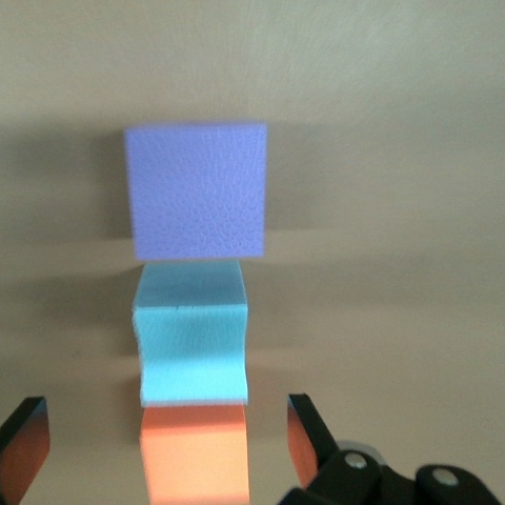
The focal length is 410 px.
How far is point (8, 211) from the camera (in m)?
0.252
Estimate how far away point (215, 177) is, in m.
0.179
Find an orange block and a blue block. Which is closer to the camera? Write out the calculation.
Orange block: pixel (195, 458), depth ≈ 24.2 cm
Blue block: pixel (193, 347), depth ≈ 20.4 cm
Compare the depths: 20.4 < 24.2
Closer: blue block
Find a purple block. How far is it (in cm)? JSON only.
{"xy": [196, 192], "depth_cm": 18.2}
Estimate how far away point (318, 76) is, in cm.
22.0
